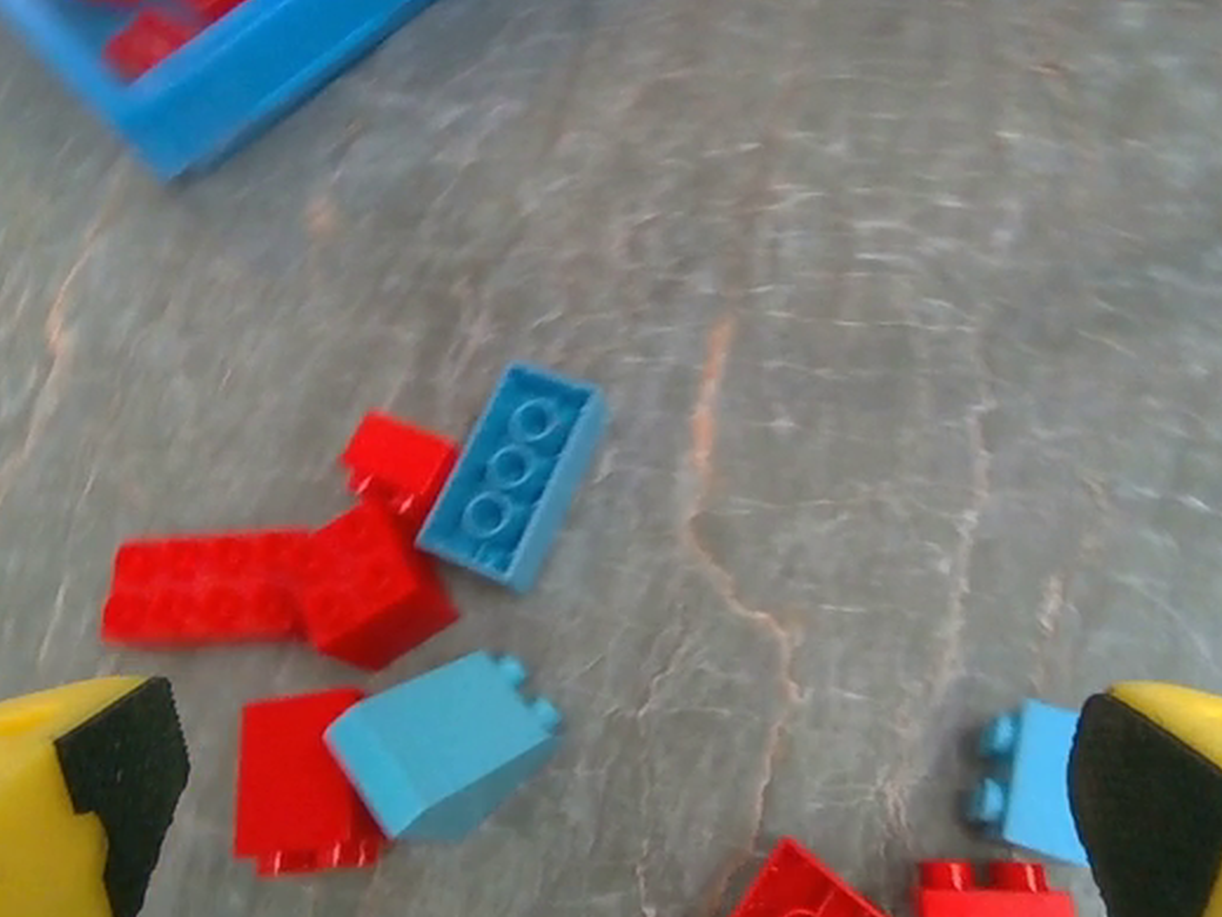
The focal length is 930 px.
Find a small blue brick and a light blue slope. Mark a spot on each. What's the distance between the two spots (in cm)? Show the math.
Small blue brick: at (1028, 779), depth ~ 20.8 cm
Light blue slope: at (442, 744), depth ~ 22.6 cm
Gap across the image ~ 13.6 cm
Depth gap = 22.6 - 20.8 = 1.8 cm
Total distance = sqrt(gap across the image**2 + depth gap**2) = sqrt(13.6**2 + 1.8**2) = 13.7 cm
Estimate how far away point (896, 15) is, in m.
0.359
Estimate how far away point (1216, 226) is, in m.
0.295
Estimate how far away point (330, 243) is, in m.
0.357
